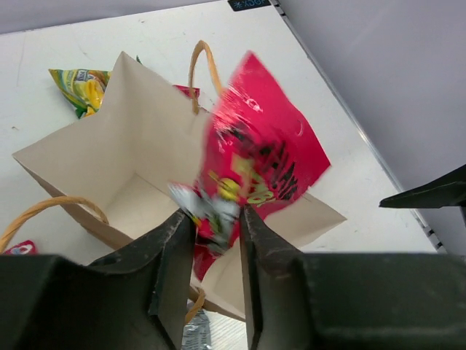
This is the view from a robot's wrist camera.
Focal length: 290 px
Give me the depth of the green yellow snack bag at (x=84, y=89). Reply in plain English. Its depth is about 40.8 cm.
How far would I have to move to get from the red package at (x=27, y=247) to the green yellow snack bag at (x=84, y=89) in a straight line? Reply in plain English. Estimated: 22.8 cm.
